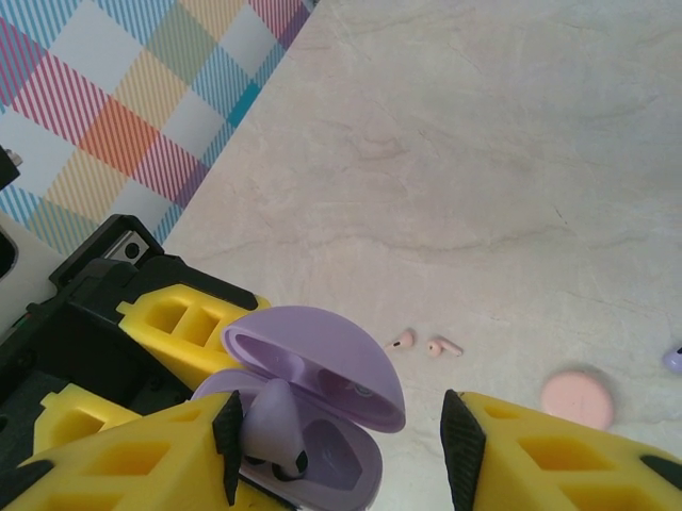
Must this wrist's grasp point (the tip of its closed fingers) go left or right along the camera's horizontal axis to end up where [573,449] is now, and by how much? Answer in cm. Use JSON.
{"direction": "right", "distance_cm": 3.7}

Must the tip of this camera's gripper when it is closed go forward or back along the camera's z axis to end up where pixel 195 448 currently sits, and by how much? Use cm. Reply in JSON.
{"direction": "back", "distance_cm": 2.7}

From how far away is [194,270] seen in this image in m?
0.13

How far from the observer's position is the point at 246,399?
0.10 metres

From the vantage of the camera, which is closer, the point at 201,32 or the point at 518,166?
the point at 518,166

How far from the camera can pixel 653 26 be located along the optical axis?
0.41 metres

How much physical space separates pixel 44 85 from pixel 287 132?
0.32 m

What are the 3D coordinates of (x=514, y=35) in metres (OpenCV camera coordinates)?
(0.210, -0.262, 0.490)

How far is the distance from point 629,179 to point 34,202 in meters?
0.72

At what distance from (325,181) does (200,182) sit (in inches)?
12.32

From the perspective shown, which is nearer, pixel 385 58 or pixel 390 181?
pixel 390 181

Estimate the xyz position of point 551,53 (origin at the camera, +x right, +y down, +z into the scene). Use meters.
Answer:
(0.237, -0.224, 0.456)

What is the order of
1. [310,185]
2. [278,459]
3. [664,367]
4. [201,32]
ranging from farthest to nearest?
[201,32] → [310,185] → [664,367] → [278,459]

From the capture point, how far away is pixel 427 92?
1.712 ft

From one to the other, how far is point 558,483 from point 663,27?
20.56 inches

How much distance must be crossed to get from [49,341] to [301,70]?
0.64 m

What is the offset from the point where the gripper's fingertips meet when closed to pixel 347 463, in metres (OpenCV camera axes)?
(0.001, 0.011, 0.000)

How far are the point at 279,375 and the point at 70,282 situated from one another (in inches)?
2.96

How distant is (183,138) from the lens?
27.68 inches

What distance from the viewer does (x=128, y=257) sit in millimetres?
150

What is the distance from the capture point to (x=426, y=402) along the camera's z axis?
0.39 m

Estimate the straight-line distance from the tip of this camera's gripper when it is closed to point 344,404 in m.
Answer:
0.005

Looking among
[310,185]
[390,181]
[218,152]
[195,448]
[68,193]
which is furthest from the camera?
[218,152]

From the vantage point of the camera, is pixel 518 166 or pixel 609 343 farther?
pixel 518 166

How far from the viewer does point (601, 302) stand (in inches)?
13.65

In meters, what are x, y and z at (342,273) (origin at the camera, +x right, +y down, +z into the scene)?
(0.008, 0.019, 0.486)

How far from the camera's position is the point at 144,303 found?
0.395 feet
